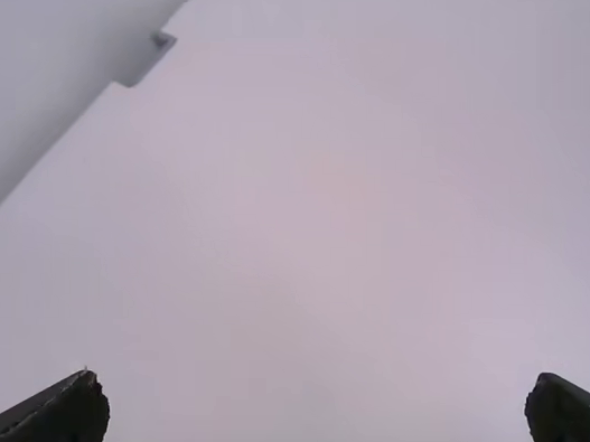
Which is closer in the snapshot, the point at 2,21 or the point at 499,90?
the point at 499,90

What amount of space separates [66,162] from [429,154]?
0.982ft

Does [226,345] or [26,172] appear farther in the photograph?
[26,172]

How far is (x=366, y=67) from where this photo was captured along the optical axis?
1.060ft

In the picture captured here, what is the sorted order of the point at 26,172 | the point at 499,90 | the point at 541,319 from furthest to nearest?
1. the point at 26,172
2. the point at 499,90
3. the point at 541,319

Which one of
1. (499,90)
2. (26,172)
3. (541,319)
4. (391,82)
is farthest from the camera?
(26,172)

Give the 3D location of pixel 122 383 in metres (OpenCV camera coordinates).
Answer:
(-0.104, 0.098, 0.263)

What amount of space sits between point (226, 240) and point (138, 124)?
0.501 feet

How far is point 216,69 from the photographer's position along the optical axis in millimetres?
376

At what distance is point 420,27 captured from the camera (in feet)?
1.068

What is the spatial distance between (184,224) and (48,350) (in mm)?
122

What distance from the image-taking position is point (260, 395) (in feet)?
0.766

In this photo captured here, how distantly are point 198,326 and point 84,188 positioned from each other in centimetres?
16.9

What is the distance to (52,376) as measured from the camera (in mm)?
281

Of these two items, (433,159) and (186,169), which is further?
(186,169)

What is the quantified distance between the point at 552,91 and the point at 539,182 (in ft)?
0.222

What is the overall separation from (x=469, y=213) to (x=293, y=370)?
132 millimetres

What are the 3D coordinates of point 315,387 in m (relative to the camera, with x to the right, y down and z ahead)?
(0.011, 0.088, 0.226)

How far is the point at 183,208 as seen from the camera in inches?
12.37

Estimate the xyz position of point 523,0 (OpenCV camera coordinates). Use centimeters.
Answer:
(16.2, -15.7, 30.8)

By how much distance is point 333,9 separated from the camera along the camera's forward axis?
0.367 metres

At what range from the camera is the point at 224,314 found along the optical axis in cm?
26.3

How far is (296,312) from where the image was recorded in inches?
9.83
